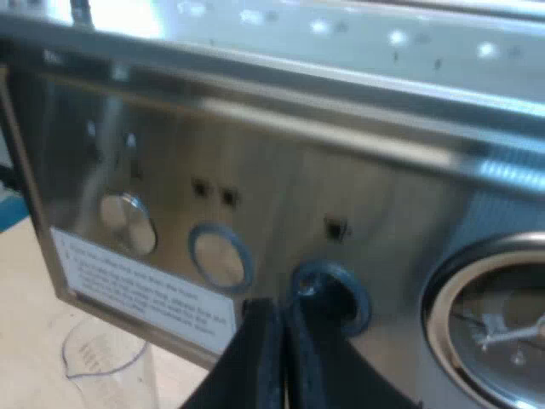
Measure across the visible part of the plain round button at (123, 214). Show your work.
Actual size: about 1.9 cm
Opposite edges: (108, 195), (151, 250)
Size in the image = sqrt((151 - 108)^2 + (250 - 195)^2) = 70 px
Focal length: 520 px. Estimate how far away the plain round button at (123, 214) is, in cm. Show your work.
Depth = focal length * actual size / size in the image = 520 * 1.9 / 70 = 14.1 cm
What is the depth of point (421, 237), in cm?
10.0
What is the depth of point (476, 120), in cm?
8.6
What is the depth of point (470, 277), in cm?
9.9
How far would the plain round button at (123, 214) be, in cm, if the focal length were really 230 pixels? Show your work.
Depth = focal length * actual size / size in the image = 230 * 1.9 / 70 = 6.2 cm
